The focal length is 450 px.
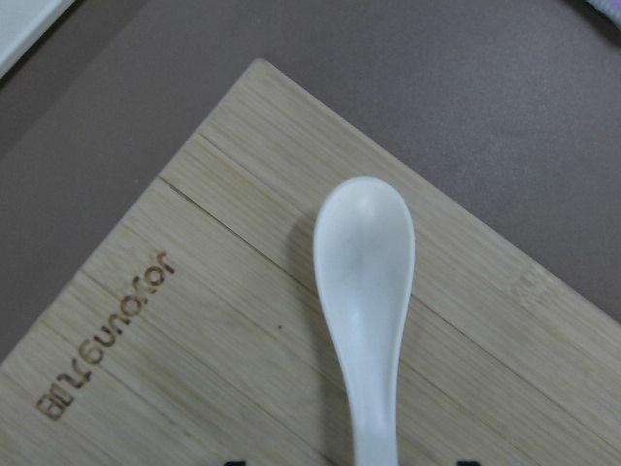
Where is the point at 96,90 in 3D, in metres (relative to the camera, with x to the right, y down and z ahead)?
(-0.087, -0.057, 0.181)

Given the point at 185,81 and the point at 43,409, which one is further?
the point at 185,81

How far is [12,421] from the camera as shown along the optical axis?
0.527 feet

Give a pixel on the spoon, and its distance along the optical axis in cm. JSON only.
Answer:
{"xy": [367, 263], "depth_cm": 16.4}

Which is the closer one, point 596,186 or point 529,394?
point 529,394

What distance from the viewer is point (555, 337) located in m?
0.18

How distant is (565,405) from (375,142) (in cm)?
12.9

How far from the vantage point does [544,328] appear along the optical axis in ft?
0.58

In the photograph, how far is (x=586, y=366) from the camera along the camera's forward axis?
0.18 m

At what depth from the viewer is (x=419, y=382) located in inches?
6.78

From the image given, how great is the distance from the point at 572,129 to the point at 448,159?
0.06 meters

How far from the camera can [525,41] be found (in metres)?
0.20

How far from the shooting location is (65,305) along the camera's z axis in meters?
0.17

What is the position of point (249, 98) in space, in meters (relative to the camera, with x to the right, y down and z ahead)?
(-0.025, -0.054, 0.181)

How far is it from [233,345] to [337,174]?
0.08m

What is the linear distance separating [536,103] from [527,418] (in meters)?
0.13

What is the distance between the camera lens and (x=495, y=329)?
0.18m

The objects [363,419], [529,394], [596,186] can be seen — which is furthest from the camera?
[596,186]
